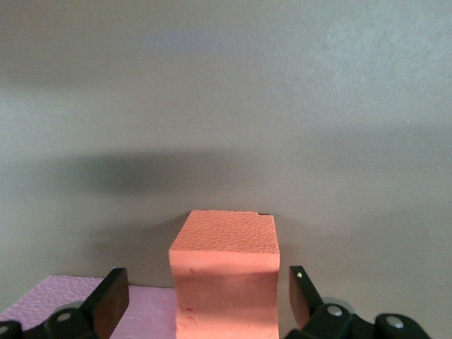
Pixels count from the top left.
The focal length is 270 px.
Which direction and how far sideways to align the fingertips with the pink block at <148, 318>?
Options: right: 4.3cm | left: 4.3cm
left: 4.3cm
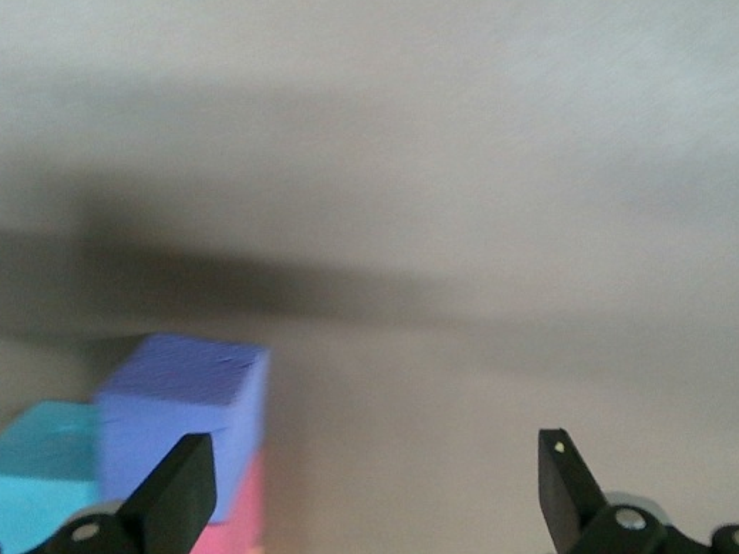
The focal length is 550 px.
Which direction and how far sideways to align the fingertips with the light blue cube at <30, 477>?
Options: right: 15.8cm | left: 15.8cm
left: 15.8cm
